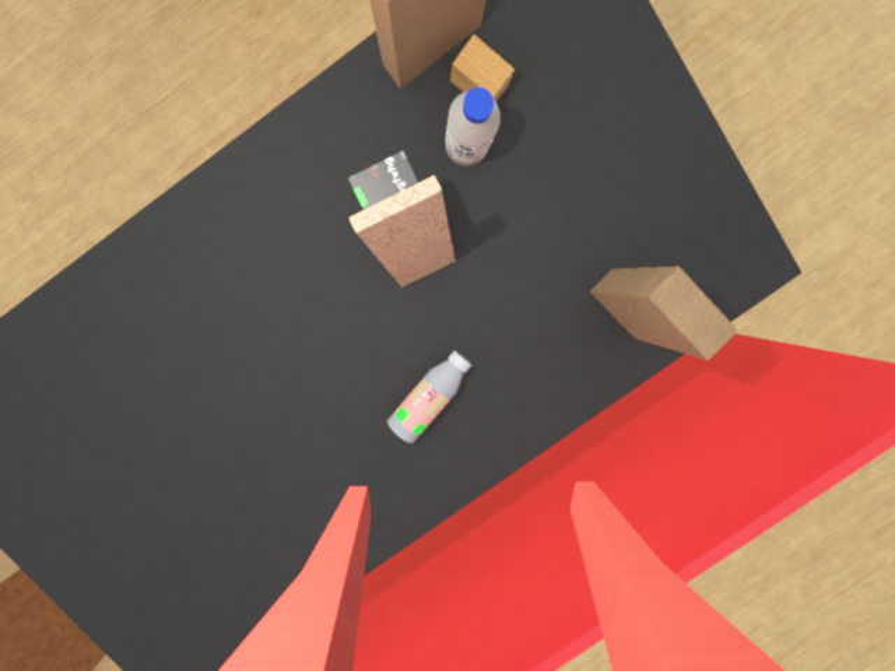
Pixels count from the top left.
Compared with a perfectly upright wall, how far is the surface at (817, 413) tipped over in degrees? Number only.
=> 0
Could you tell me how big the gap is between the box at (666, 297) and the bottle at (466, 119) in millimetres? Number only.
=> 226
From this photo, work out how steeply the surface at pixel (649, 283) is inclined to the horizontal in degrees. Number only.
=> 90
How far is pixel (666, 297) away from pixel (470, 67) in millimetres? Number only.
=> 339
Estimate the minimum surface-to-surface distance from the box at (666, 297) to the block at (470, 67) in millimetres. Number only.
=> 262
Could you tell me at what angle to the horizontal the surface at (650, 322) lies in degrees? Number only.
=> 90
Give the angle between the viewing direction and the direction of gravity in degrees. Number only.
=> 8
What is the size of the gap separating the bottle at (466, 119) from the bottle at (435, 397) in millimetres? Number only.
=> 239
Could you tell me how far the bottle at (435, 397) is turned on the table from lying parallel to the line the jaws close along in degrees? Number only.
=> 49
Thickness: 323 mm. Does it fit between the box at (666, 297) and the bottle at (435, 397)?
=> no
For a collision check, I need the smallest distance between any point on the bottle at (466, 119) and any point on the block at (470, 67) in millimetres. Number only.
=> 18
